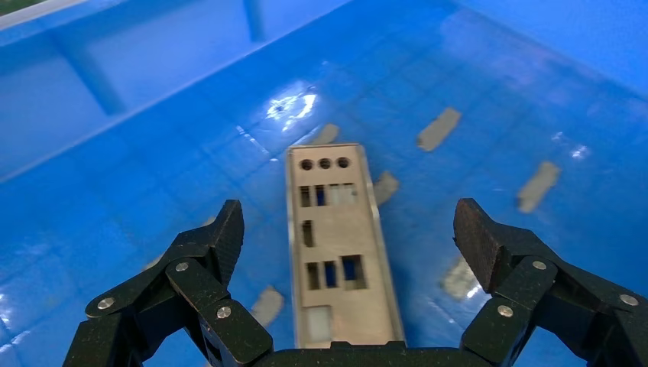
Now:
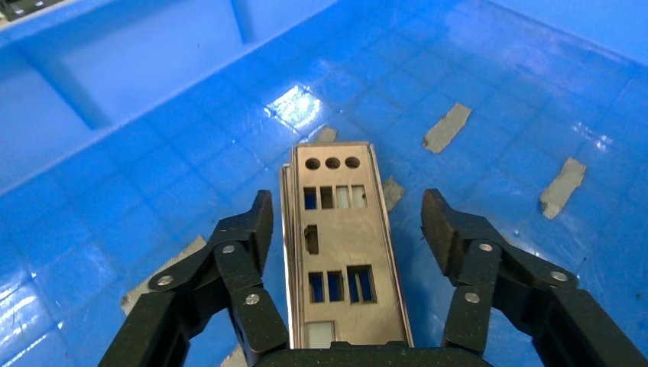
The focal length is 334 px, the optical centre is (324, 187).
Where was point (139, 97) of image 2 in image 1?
[154, 87]
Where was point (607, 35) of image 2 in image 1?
[585, 53]
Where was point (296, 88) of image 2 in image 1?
[300, 86]
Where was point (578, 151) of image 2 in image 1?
[554, 155]
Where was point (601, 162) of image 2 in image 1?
[574, 166]
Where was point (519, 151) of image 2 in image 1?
[502, 153]
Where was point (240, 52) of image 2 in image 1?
[249, 49]
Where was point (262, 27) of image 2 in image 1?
[271, 27]
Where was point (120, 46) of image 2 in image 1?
[141, 38]
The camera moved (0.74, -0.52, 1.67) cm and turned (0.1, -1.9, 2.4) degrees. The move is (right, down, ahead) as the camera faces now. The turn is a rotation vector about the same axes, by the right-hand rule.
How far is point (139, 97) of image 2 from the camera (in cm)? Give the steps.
Match in image 1: (154, 87)
Lens distortion: small
Without the rotation = (154, 87) rotated by (-0.1, 1.9, -2.4) degrees = (164, 96)
Disparity in x = 164 - 139 = 25 px
Pixels from centre = 164 - 324 = -160 px
Depth = (focal length · move right - pixels from centre · move ahead) / disparity = (334 · 0.74 - (-160) · 1.67) / 25 = (247.16 - (-267.2)) / 25 = 514.36 / 25 = 20.6 cm
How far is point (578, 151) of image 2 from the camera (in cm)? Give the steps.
Match in image 1: (554, 155)
Lens distortion: small
Without the rotation = (554, 155) rotated by (-0.1, 1.9, -2.4) degrees = (569, 145)
Disparity in x = 569 - 578 = -9 px, too small to triangulate
Estimated depth ≈ 18.7 cm
